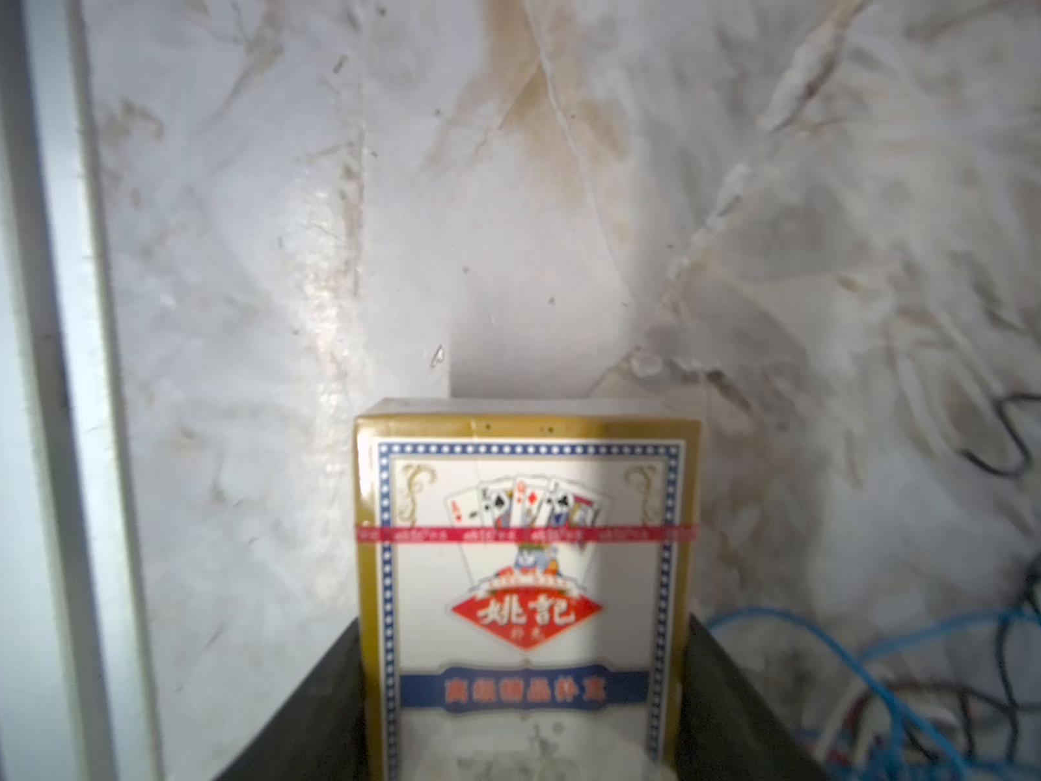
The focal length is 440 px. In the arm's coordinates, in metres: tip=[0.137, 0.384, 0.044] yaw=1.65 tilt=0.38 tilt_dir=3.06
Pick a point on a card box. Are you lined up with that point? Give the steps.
Card box: pixel (525, 574)
Going straight down, the gripper lands at: (528, 637)
Offset right in the image ≈ -0.002 m
Offset up in the image ≈ 0.022 m
Image right, in the arm's axes = (cos(yaw), sin(yaw)) = (cos(1.65), sin(1.65)) = (-0.079, 0.997)
Image up, in the arm's axes = (-sin(yaw), cos(yaw)) = (-0.997, -0.079)
Move = offset right · image right + offset up · image up = -0.002 · (-0.079, 0.997) + 0.022 · (-0.997, -0.079) = (-0.022, -0.004) m
Target = tip + move = (0.137, 0.384) + (-0.022, -0.004) = (0.115, 0.380) m
Distance to move = √((-0.022)² + (-0.004)²) = 0.022 m
Lined up (within 0.02 m)? 0.022 ≥ 0.02, so no
